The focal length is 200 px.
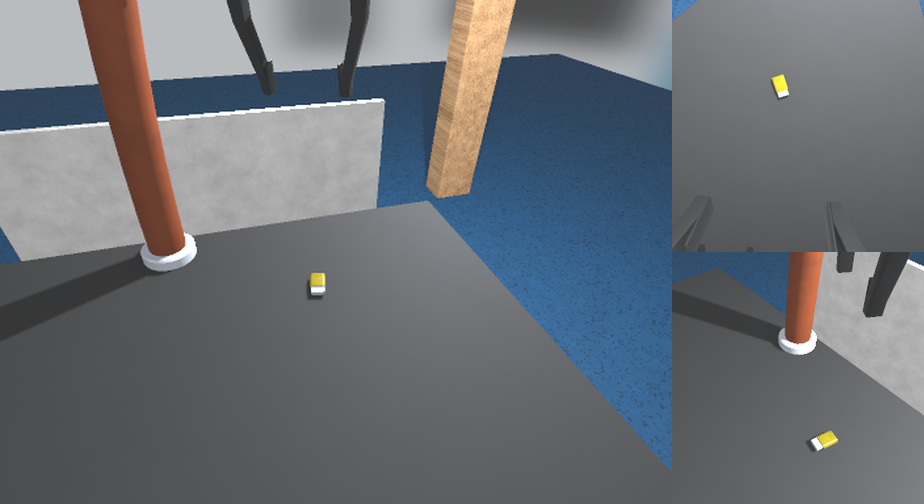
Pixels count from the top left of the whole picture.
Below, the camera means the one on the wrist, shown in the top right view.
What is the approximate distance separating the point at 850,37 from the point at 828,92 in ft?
0.369

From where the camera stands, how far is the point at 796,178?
0.526 metres

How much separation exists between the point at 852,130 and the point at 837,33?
21.7cm

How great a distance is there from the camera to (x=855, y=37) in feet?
1.251

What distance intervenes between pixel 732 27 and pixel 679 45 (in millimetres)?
108

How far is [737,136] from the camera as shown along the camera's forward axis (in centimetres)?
45.9

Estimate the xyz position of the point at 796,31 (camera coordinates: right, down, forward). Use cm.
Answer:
(-0.3, -17.8, 36.9)

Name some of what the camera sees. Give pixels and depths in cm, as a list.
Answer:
- plug [780,85]: 40.1 cm

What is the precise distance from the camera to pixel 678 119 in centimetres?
43.1

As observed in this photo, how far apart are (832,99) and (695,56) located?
29.1 cm

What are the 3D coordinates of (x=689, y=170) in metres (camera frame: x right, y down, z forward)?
(-0.276, 0.114, 0.494)

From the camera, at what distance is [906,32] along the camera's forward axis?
38.3 centimetres

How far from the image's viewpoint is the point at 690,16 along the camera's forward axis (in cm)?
34.7

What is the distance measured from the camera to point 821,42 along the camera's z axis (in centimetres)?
38.1

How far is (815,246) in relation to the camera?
2.163 feet
